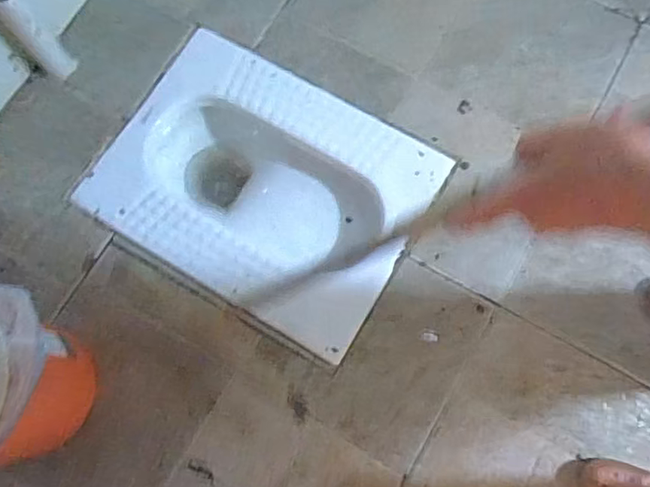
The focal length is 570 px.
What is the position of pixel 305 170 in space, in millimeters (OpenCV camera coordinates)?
(-35, -133, 1039)

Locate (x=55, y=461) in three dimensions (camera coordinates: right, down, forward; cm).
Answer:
(-41.2, 33.4, 86.9)

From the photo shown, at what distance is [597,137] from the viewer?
0.321 meters

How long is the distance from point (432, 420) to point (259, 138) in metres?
0.564

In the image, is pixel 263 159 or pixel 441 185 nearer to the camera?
pixel 441 185

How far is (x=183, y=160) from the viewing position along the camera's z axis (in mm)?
1066

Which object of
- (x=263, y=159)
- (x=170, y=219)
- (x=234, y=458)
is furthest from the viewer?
(x=263, y=159)

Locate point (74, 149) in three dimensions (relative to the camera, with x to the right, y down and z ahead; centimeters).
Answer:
(-43.4, -16.2, 98.5)

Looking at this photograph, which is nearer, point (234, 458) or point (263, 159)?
point (234, 458)

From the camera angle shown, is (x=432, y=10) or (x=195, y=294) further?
(x=432, y=10)

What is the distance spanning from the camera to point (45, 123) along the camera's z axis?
98.2 centimetres

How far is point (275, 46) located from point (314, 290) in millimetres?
446

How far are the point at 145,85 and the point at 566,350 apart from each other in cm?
83.9

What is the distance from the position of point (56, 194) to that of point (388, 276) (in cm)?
57.0

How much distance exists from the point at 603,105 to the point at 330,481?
76.9cm

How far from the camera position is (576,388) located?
86.1 cm

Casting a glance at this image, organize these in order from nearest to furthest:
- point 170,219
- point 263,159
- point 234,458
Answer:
point 234,458 → point 170,219 → point 263,159

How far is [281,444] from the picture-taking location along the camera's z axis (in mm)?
840

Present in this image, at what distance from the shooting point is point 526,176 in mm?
352

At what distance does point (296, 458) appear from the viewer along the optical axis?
32.82 inches

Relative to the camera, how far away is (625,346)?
34.15 inches

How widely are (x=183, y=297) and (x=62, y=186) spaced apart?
0.294m

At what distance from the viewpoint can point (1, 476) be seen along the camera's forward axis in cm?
84.9
